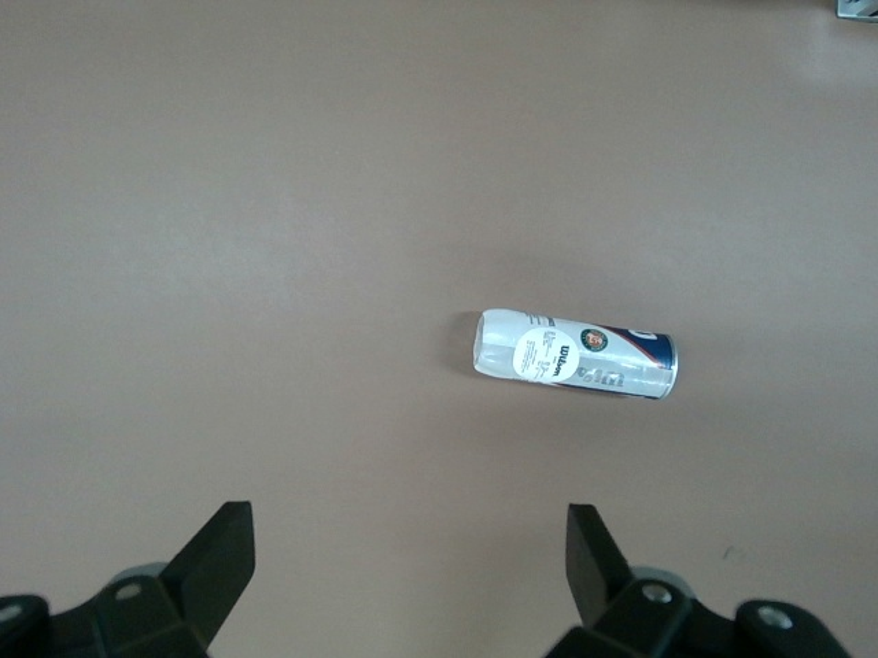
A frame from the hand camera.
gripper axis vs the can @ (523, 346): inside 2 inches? no
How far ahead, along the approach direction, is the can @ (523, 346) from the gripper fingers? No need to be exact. around 15 inches
